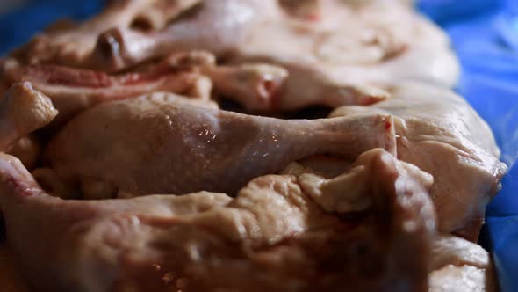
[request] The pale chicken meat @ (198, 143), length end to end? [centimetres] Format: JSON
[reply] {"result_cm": 13.5}
